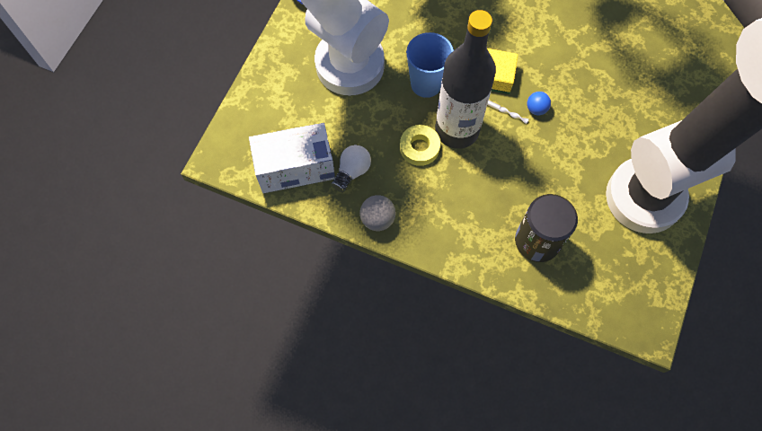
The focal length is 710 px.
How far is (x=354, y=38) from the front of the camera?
1.091 m

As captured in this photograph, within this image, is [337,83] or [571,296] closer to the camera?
[571,296]

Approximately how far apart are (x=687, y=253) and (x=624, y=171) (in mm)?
165

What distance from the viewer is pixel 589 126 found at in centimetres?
121.9

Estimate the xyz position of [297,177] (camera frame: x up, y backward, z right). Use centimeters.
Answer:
(6.1, -114.5, -13.3)

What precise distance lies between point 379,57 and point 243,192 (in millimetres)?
328

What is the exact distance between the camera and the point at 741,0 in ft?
2.536

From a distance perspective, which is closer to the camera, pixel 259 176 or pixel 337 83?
pixel 259 176

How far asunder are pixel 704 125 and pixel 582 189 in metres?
0.305

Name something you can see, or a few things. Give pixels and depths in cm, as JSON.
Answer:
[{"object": "ball", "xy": [377, 213], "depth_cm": 110.2}, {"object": "cup", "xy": [428, 58], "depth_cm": 122.4}]

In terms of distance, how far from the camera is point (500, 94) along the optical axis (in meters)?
1.241

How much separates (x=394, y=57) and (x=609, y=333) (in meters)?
0.591

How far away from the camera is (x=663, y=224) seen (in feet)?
3.668

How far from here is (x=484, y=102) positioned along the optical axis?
1.083m

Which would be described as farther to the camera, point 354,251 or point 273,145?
point 354,251

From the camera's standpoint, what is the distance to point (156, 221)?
83.29 inches

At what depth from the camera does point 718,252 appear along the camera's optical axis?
2.081 m

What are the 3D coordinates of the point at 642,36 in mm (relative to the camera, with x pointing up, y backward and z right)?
(322, -1285, 471)
